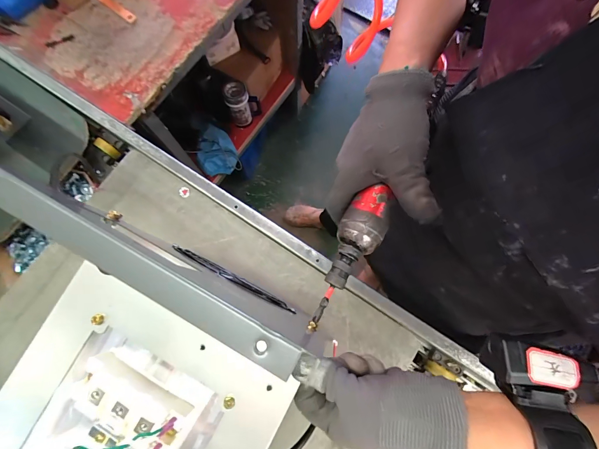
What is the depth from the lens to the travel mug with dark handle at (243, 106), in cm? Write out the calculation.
Edge pixels: (232, 80), (250, 124)
Actual size across the line of sight ≈ 17.1 cm
Apparent size = √((250 - 232)² + (124 - 80)²) = 48 px
Focal length ≈ 300 px
Depth = focal length · actual size / apparent size = 300 · 17.1 / 48 = 106.9 cm
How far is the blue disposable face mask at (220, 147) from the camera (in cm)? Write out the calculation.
Edge pixels: (211, 124), (211, 176)
Actual size across the line of sight ≈ 18.8 cm
Apparent size = 176 - 124 = 52 px
Depth = focal length · actual size / apparent size = 300 · 18.8 / 52 = 108.5 cm
